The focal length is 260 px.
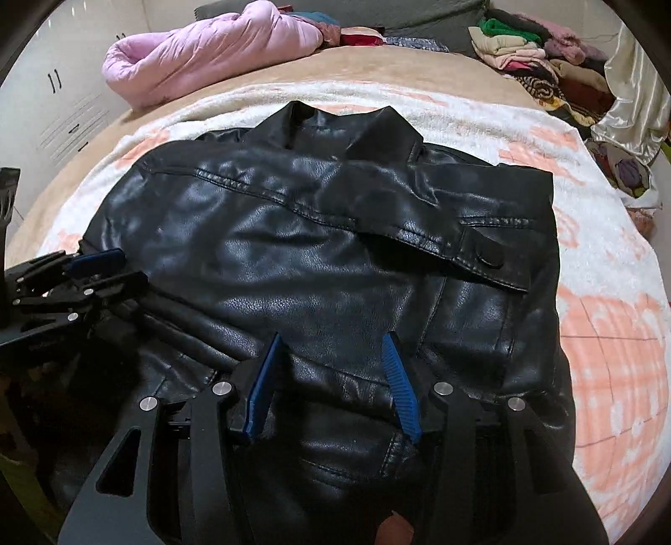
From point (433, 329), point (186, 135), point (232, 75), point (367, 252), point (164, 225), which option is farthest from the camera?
point (232, 75)

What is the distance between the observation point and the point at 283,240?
0.158 meters

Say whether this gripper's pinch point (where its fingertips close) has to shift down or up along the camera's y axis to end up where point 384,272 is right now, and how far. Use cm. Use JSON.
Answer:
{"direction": "up", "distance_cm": 3.9}

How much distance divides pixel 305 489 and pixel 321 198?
0.166 meters

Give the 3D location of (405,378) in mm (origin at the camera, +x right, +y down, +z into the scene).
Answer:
(24, 35, 81)

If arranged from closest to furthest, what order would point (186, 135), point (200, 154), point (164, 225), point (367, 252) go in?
point (367, 252) < point (164, 225) < point (200, 154) < point (186, 135)

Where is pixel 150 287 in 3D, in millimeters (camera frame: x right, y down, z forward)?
(-133, 8, 152)

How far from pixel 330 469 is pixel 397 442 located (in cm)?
3.5

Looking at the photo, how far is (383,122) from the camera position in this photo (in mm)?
225

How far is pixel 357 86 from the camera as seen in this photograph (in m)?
0.391

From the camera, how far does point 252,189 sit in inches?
6.85

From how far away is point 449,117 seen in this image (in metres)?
0.295

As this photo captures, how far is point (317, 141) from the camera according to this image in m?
0.239

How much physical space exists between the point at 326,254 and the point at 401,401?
0.097 m

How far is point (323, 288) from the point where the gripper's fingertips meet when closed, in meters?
0.033

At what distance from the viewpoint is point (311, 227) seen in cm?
15.7

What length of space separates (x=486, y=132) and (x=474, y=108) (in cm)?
15.2

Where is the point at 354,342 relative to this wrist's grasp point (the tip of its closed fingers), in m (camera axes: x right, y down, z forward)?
(0.009, -0.003, -0.001)

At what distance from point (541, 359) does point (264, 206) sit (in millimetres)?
197

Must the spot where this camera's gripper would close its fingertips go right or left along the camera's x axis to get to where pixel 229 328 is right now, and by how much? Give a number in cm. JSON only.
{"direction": "left", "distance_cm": 6.0}

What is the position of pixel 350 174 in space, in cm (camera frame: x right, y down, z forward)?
(1.1, -7.0, 16.6)

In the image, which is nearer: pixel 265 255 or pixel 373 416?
pixel 373 416

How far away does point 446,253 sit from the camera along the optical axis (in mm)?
131

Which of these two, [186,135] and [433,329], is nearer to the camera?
[433,329]

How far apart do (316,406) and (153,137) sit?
522mm

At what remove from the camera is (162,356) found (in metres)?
0.131

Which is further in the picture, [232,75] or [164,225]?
[232,75]
